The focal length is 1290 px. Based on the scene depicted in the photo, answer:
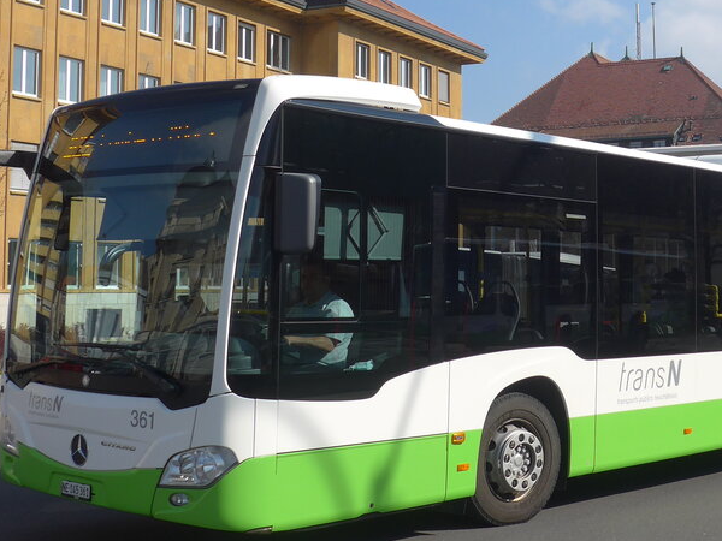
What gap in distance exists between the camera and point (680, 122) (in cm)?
7435

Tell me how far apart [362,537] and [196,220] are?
2595mm

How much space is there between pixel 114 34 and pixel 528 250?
3485 centimetres

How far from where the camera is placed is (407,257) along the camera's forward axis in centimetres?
795

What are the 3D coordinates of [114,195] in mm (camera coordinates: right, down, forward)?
(-1420, -443, 7695)

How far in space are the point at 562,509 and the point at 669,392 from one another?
1351mm

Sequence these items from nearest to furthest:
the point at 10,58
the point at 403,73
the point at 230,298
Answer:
the point at 230,298 < the point at 10,58 < the point at 403,73

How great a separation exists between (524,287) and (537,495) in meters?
1.43

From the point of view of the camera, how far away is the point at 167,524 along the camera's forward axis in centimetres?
924

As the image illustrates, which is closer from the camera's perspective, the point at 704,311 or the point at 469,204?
the point at 469,204

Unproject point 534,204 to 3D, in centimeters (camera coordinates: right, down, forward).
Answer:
(122, -46, 898)

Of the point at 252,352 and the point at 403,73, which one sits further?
the point at 403,73

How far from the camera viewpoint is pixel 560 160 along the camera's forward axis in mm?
9210

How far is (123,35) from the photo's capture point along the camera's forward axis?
138 feet

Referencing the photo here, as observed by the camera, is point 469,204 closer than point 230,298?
No

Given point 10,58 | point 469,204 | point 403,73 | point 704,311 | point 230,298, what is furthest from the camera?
point 403,73

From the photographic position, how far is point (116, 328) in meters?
7.45

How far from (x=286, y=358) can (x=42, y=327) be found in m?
1.65

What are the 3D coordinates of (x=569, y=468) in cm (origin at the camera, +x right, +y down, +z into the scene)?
(147, 140, 912)

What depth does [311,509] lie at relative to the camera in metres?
7.34

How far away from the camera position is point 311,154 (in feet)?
24.5

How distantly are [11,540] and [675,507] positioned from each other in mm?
4558

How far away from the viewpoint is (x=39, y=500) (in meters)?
10.1
